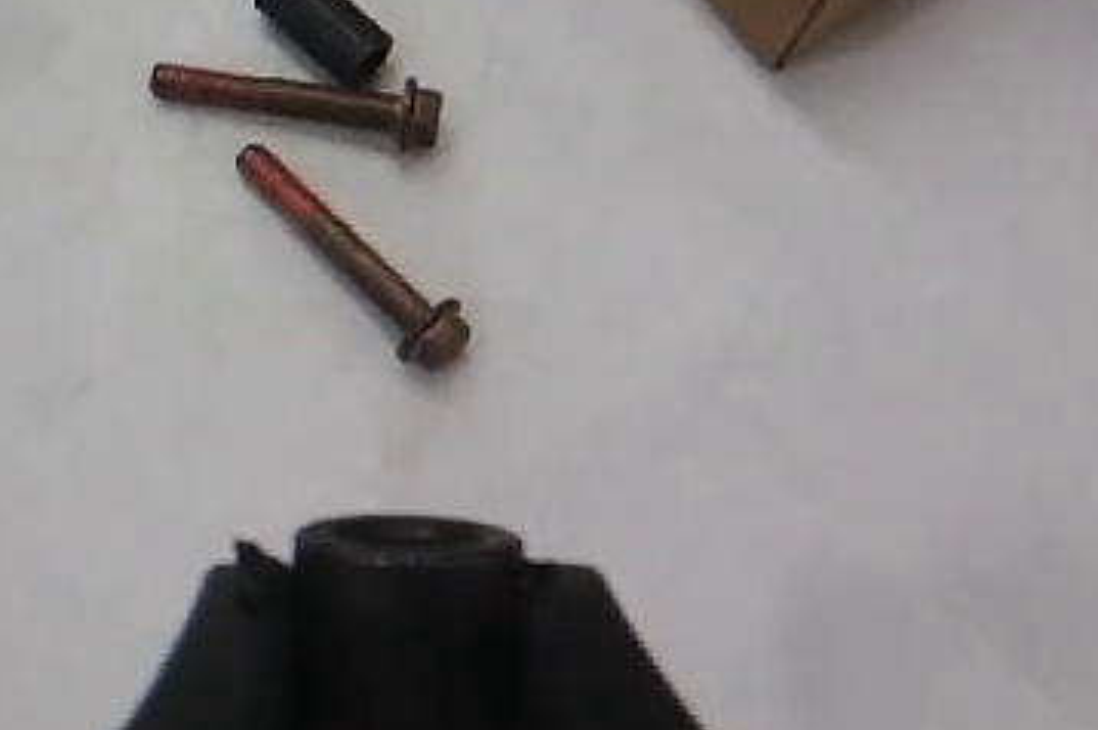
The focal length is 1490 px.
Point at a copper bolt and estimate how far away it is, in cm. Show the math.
Location: (430, 326)
Edges: (245, 183), (461, 355)
Span in the image = sqrt((461 - 245)**2 + (355 - 183)**2) = 276 px
Actual span ~ 7.0 cm
Depth = focal length * actual span / span in the image = 1490 * 7.0 / 276 = 37.8 cm
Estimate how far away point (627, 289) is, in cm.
37.1
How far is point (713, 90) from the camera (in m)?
0.39
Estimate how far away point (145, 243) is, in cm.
36.5
